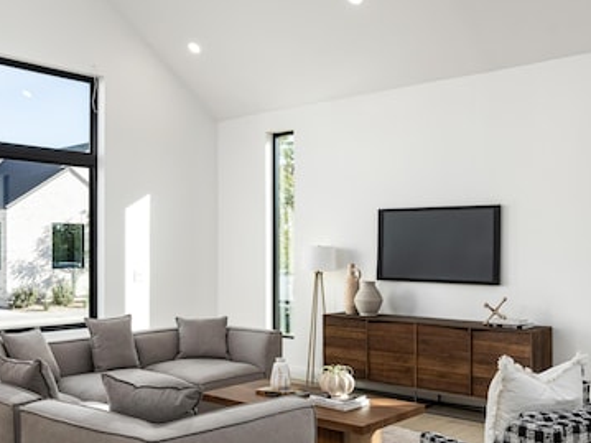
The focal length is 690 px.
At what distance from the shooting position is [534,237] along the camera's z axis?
225 inches

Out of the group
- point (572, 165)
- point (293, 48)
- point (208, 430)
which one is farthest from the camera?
point (293, 48)

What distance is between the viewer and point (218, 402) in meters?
4.57

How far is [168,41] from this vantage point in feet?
24.0

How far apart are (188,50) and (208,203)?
175 centimetres

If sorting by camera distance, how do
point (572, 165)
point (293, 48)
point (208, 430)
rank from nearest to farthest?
point (208, 430) < point (572, 165) < point (293, 48)

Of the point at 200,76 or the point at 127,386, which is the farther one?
the point at 200,76

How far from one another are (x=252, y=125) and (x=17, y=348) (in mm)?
3982

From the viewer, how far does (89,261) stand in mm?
7045

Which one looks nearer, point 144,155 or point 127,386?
point 127,386

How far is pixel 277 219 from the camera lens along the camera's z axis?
25.4 feet

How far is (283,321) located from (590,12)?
4242 millimetres

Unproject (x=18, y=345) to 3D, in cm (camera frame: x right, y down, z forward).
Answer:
(-190, 85, 469)

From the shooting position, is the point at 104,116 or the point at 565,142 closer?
the point at 565,142

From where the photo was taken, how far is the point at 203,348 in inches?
233

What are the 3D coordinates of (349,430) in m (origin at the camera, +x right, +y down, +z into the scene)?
(0.31, 1.19, 3.92)

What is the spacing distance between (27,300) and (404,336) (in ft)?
11.6

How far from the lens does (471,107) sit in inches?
241

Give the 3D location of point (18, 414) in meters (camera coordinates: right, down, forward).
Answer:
(-1.24, 0.86, 3.05)

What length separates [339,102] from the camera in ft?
23.2

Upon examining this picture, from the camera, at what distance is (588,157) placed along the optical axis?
17.9 feet

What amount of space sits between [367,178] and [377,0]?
68.8 inches

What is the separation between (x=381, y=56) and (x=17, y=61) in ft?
11.1
